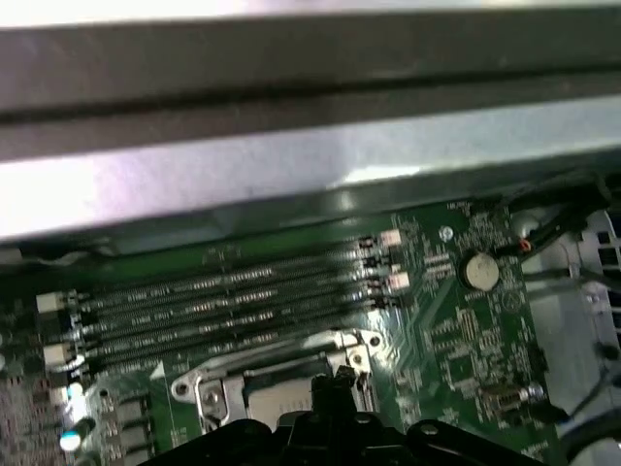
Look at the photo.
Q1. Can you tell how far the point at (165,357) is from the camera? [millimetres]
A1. 173 millimetres.

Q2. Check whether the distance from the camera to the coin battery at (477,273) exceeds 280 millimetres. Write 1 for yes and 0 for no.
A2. 0

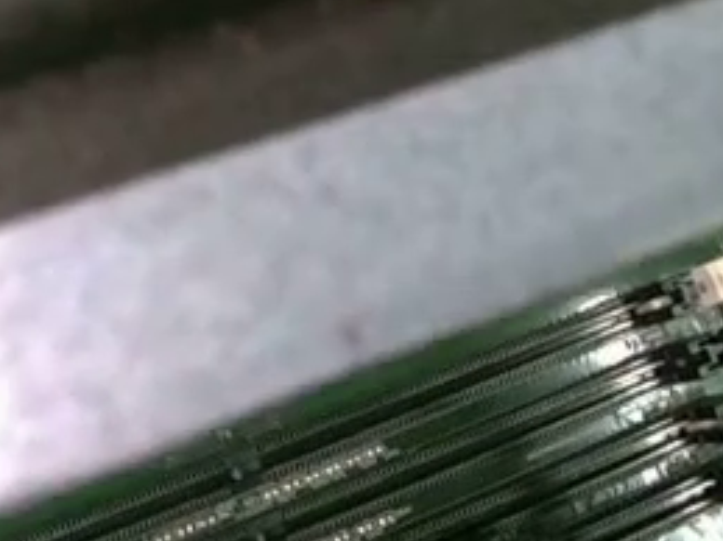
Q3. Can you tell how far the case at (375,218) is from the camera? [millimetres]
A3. 29 millimetres.

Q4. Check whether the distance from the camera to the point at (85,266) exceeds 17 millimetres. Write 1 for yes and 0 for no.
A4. 1

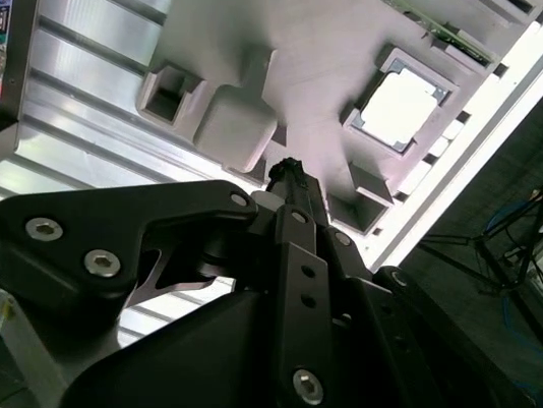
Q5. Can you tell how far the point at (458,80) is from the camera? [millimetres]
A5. 292 millimetres.

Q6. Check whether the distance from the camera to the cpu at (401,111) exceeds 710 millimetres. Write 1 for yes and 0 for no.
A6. 0

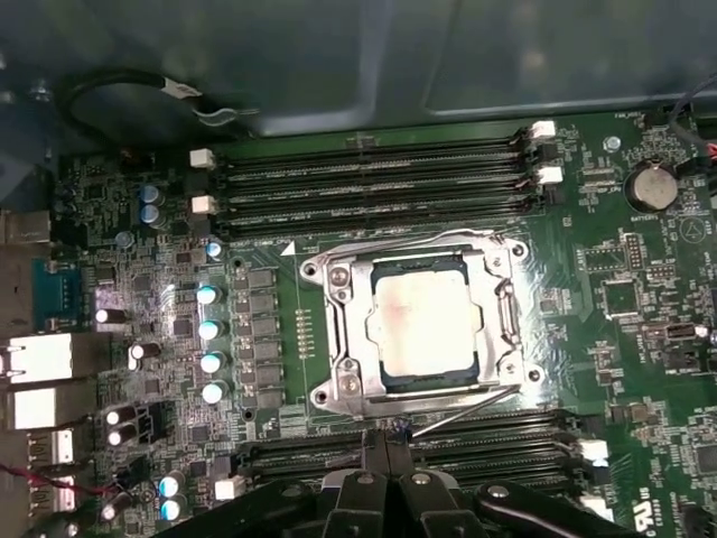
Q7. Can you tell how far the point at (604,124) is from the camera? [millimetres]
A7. 211 millimetres.

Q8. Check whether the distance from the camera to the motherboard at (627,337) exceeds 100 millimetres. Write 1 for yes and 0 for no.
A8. 1

